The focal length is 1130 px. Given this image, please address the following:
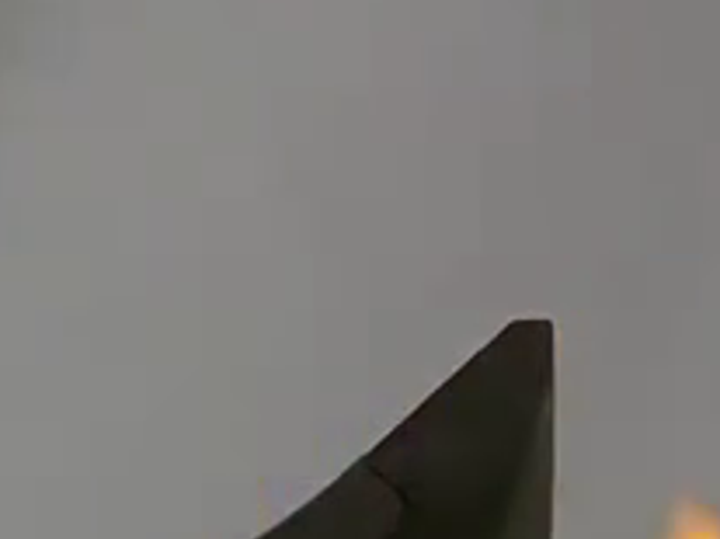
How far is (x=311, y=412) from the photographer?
9.61 inches

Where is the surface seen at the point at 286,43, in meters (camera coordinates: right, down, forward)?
(-0.015, -0.048, 0.241)

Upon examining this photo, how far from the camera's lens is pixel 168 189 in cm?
24.3

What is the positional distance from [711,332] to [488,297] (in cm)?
5.0

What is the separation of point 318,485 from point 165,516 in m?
0.031

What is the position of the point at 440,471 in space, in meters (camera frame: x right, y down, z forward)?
(0.006, 0.013, 0.074)

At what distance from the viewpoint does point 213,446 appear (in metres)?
0.245

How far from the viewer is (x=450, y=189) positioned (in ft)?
0.794

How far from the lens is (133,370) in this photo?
9.61 inches

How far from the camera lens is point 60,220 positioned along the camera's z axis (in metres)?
0.243

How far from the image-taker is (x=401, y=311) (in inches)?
9.57

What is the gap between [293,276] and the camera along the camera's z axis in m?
0.243

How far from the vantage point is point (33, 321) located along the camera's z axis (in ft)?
0.801

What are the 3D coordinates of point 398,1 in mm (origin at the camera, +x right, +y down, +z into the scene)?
(9, -58, 241)

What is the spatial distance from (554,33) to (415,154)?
0.133 feet
